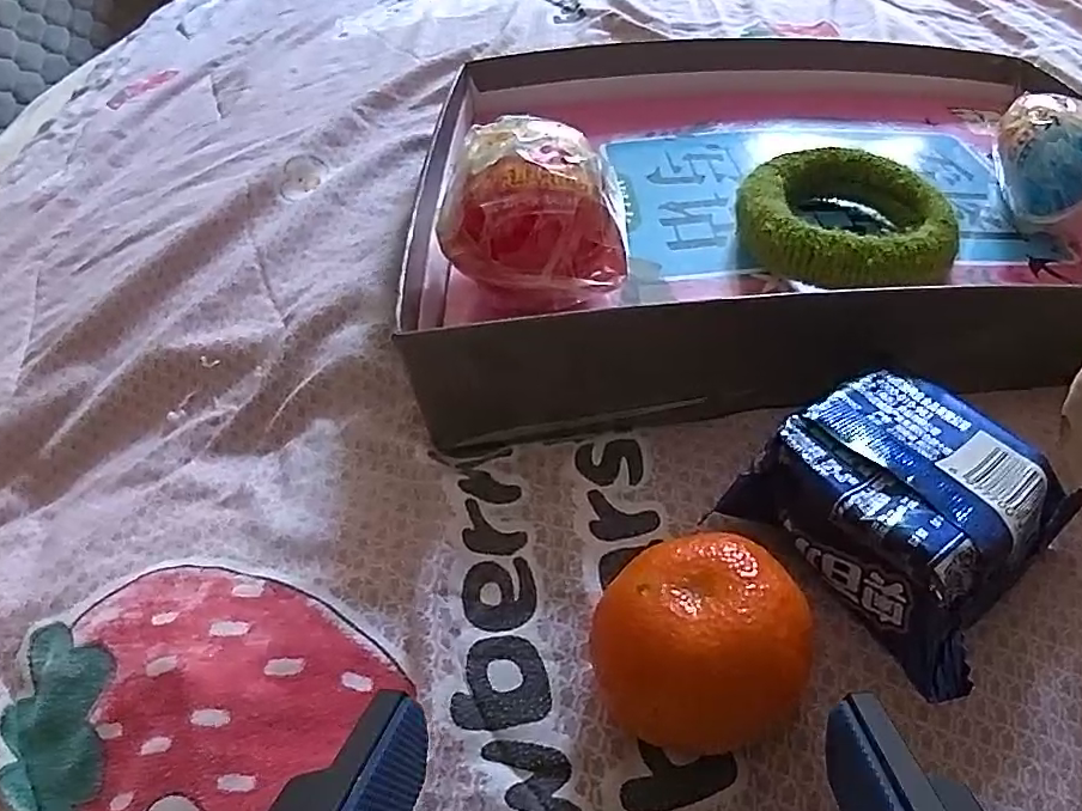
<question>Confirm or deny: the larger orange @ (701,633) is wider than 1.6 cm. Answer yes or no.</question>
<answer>yes</answer>
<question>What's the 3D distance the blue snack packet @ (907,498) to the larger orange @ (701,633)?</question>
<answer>about 5 cm</answer>
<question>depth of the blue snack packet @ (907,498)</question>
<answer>about 13 cm</answer>
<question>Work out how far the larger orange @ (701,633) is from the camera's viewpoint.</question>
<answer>about 12 cm</answer>
